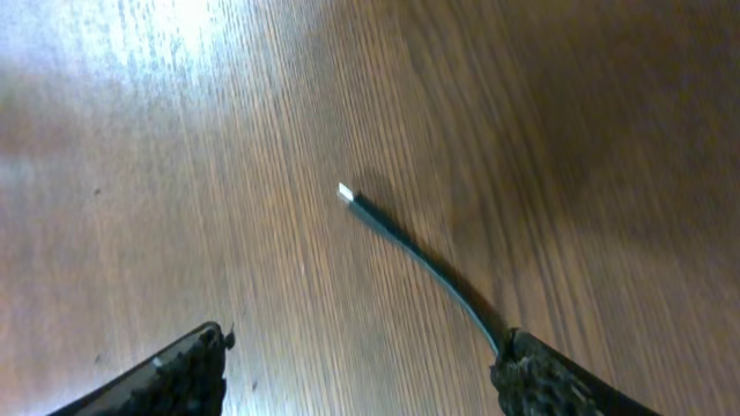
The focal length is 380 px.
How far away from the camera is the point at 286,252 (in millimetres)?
162

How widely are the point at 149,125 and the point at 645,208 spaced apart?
8.45 inches

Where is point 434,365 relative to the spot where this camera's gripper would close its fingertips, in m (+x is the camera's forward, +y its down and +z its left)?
(0.053, 0.028, -0.027)

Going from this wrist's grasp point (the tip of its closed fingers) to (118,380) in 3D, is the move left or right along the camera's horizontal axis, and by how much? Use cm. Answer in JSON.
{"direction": "left", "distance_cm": 4.3}

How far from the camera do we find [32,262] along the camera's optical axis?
0.626 feet

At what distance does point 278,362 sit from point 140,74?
152 mm

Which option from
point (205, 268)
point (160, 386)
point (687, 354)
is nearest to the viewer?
point (160, 386)

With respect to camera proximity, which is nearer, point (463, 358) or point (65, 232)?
point (463, 358)

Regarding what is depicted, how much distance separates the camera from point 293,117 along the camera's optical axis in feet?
0.541

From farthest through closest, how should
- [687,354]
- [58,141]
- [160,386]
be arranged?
[58,141] > [687,354] > [160,386]

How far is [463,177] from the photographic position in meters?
0.149

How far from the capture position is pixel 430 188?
0.151 metres

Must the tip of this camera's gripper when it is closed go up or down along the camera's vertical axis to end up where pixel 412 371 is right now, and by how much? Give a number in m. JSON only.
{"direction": "down", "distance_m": 0.031}

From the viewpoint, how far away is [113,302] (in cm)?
18.0

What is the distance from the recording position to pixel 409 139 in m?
0.154

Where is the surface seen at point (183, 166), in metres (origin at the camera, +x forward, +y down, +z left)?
(0.175, -0.019, 0.086)

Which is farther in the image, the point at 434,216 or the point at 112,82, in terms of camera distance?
the point at 112,82

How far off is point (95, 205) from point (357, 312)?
5.57 inches

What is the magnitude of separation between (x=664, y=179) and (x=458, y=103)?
0.259ft

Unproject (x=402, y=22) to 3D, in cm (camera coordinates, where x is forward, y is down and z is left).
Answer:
(15.7, -7.7, -1.5)

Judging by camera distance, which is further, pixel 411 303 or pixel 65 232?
pixel 65 232

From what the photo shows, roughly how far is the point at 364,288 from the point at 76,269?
14.7 centimetres

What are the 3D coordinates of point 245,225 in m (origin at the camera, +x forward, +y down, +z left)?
(0.167, 0.008, 0.054)

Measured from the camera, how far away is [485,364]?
143 mm

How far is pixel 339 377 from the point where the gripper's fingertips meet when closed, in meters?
0.071

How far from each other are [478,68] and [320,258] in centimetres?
10.0

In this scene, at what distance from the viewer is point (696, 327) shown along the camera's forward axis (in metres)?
0.130
